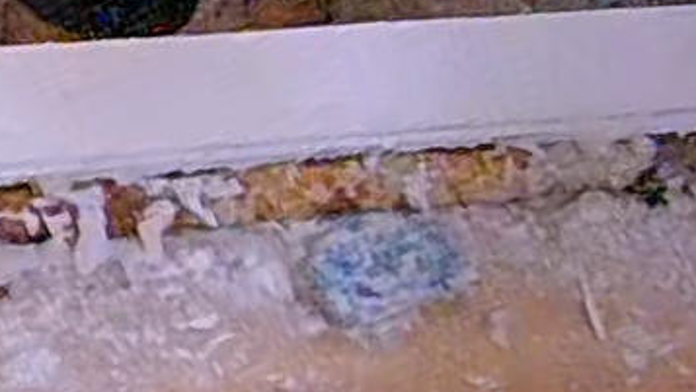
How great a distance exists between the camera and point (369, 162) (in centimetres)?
67.1

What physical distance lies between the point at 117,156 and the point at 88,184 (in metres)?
0.021

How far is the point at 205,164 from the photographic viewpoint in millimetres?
647

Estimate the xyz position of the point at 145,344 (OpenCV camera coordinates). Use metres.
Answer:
(-0.106, 0.077, 0.613)

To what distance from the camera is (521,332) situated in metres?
0.634

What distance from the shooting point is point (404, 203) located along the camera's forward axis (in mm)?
688

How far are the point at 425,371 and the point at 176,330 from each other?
0.134 meters

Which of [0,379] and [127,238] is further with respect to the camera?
[127,238]

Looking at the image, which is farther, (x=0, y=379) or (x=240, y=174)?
(x=240, y=174)

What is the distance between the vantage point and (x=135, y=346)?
24.06 inches

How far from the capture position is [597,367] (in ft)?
2.033

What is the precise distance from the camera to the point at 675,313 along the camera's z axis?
66.2 cm

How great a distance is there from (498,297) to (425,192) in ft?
0.273

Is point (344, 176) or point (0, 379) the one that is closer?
point (0, 379)

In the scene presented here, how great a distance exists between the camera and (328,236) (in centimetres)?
66.1

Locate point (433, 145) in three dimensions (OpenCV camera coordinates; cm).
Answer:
(4.9, -2.9, 66.9)

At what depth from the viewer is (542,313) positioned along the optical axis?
25.50 inches

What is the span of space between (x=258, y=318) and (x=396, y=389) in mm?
88

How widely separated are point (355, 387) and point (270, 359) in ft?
0.157

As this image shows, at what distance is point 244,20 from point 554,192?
77.0 centimetres

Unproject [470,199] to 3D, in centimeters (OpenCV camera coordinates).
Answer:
(7.3, 0.2, 70.1)
